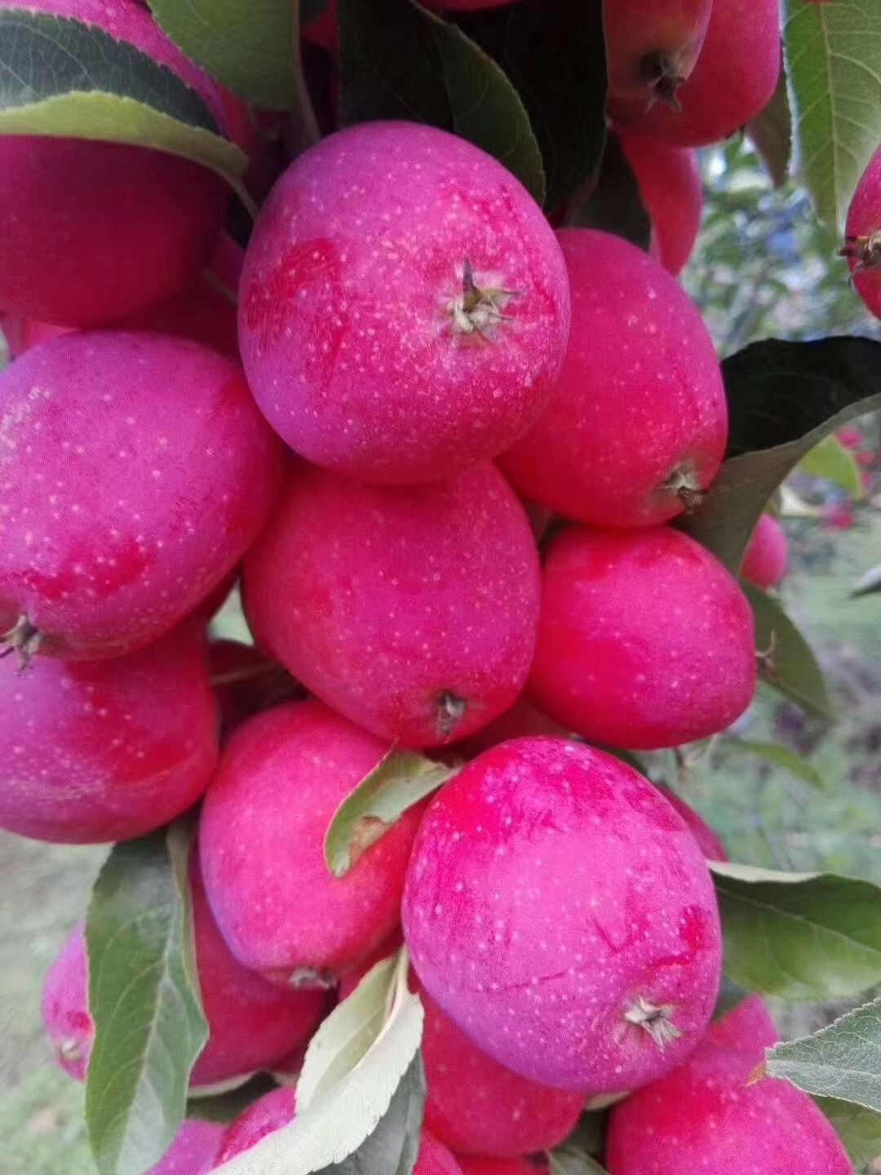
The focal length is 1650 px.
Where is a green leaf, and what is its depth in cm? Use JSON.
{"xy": [786, 656], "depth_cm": 29.4}
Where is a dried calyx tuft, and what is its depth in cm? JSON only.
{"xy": [478, 306], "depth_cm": 18.2}
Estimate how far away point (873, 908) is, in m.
0.24
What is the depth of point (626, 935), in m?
0.20
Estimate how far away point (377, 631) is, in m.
0.21
